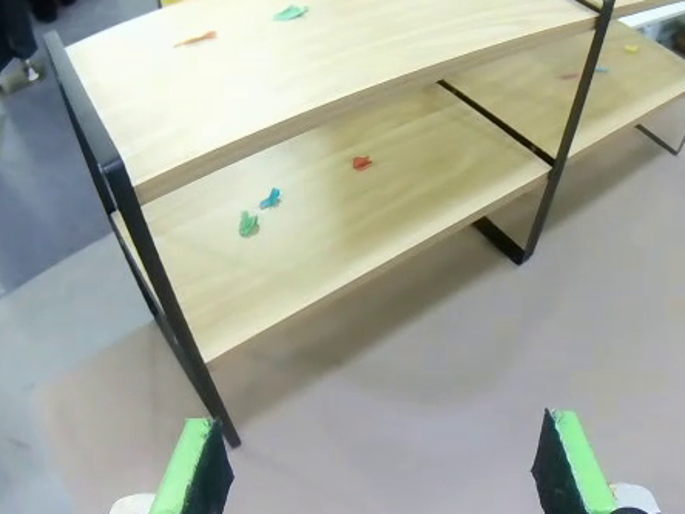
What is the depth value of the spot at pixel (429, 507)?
48.7 cm
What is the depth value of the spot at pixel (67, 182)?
182.8 cm
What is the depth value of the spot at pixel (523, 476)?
50.1 cm
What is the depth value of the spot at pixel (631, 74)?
67.3 cm
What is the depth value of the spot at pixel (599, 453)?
51.2 cm
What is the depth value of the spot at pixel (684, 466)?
49.2 cm
